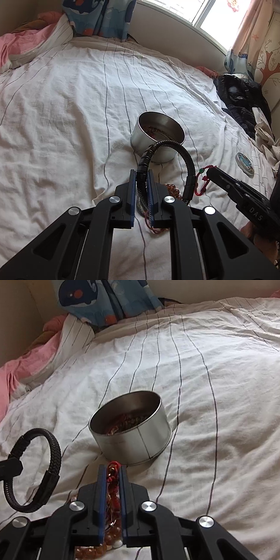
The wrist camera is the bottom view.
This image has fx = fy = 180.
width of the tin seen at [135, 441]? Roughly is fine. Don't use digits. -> nine centimetres
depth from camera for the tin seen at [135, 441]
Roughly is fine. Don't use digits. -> twenty centimetres
